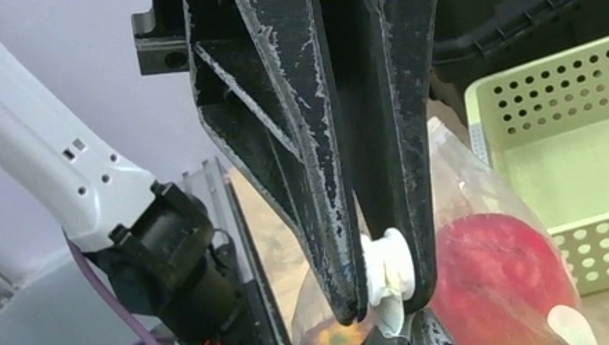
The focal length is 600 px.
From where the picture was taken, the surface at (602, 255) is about 0.38 m away.
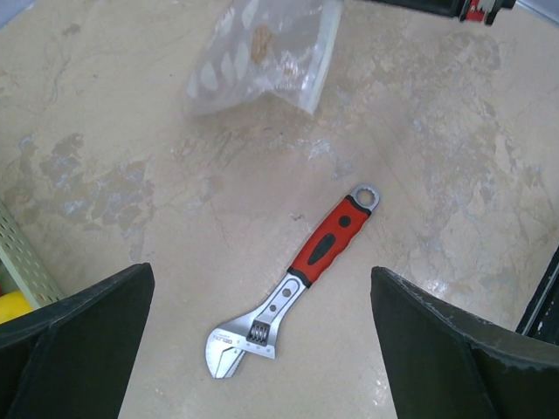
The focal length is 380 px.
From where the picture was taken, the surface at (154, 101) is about 0.45 m away.
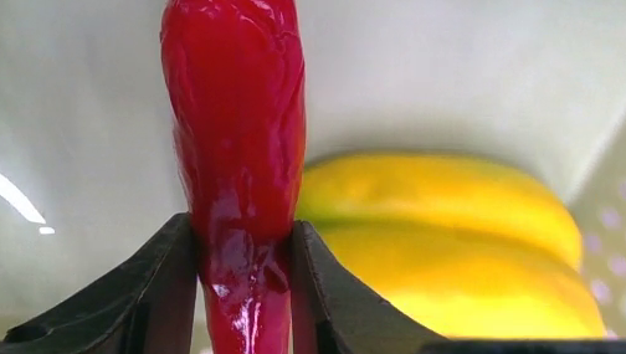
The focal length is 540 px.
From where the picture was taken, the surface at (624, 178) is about 0.25 m away.
